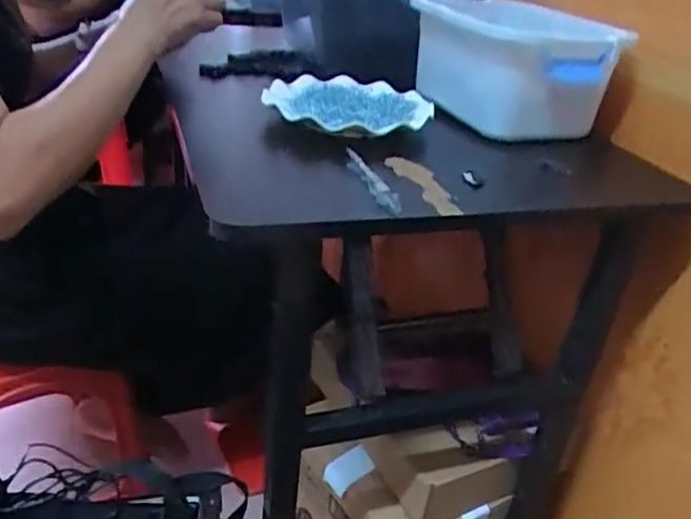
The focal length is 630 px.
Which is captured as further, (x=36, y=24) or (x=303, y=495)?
(x=36, y=24)

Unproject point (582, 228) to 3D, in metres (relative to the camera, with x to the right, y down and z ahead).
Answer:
(0.240, -0.032, 0.640)

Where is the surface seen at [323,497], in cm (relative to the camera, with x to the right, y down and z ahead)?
(-3.5, 37.4, 99.5)

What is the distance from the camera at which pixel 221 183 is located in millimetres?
862

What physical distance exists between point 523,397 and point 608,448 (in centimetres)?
13.7

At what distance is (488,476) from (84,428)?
2.369 ft

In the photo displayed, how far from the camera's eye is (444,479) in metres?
0.779

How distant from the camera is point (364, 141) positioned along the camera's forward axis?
697 millimetres

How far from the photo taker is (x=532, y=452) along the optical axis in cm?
82.7

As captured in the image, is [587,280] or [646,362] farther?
[646,362]

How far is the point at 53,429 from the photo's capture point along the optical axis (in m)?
1.243

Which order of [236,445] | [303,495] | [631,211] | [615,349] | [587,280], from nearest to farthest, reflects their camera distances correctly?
[631,211]
[587,280]
[615,349]
[303,495]
[236,445]

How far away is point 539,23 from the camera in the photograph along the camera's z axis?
737 millimetres

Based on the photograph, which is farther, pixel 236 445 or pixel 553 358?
pixel 236 445

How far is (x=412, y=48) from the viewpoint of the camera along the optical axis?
2.882ft

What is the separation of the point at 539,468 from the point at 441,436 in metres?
0.142

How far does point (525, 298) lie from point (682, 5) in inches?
14.59

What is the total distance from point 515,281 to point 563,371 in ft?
0.497

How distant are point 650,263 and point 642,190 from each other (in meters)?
0.100

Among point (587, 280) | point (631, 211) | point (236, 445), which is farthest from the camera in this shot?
point (236, 445)

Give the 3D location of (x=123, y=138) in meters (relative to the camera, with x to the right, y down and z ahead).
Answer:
(-0.450, -0.245, 1.297)

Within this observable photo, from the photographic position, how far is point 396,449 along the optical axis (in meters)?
0.831

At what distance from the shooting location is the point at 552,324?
29.06 inches
